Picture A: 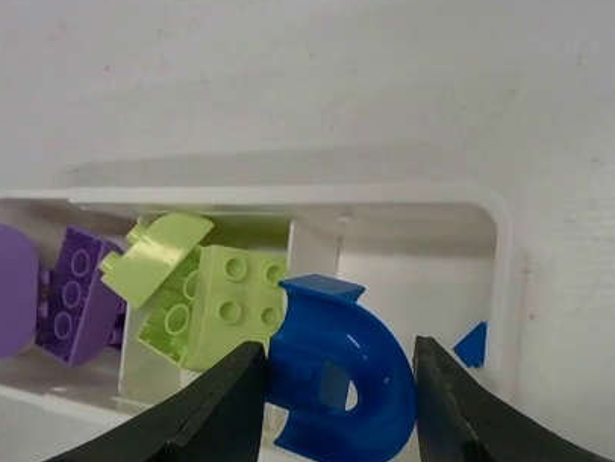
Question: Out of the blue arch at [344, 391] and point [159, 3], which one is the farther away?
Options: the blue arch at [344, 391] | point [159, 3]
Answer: point [159, 3]

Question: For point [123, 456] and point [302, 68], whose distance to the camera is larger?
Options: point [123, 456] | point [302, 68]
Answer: point [302, 68]

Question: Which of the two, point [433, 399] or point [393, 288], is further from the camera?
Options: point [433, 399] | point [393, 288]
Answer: point [393, 288]

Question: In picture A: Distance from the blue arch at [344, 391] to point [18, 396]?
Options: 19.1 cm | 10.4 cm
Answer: 19.1 cm

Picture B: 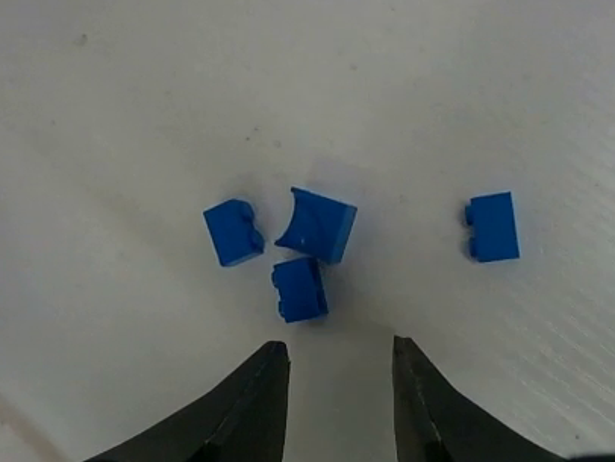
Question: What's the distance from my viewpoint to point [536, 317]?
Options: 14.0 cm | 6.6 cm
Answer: 14.0 cm

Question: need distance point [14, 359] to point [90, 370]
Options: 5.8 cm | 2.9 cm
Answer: 2.9 cm

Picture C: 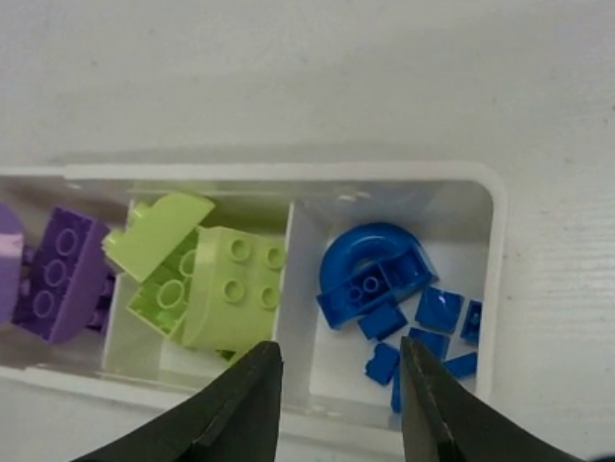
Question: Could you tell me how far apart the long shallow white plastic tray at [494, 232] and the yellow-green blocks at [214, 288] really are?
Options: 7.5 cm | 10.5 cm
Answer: 10.5 cm

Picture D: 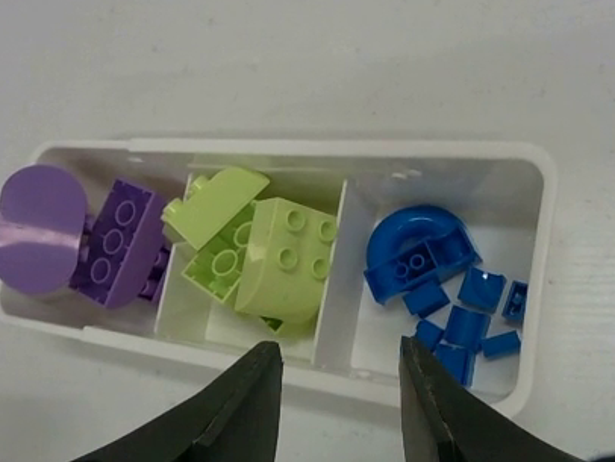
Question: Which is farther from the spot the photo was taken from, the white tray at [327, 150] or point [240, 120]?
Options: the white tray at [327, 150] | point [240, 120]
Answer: point [240, 120]

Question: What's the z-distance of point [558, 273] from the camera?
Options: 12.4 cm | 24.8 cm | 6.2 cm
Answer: 24.8 cm

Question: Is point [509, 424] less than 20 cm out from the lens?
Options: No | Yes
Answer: Yes

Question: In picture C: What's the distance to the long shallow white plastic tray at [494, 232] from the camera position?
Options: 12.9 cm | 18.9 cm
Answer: 18.9 cm

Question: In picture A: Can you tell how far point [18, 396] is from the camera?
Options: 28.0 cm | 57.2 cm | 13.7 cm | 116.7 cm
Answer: 28.0 cm

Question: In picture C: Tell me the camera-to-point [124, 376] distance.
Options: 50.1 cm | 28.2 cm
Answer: 28.2 cm

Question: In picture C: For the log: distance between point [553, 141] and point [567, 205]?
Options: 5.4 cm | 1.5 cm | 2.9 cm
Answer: 2.9 cm

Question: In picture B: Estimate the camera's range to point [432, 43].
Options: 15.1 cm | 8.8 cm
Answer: 15.1 cm

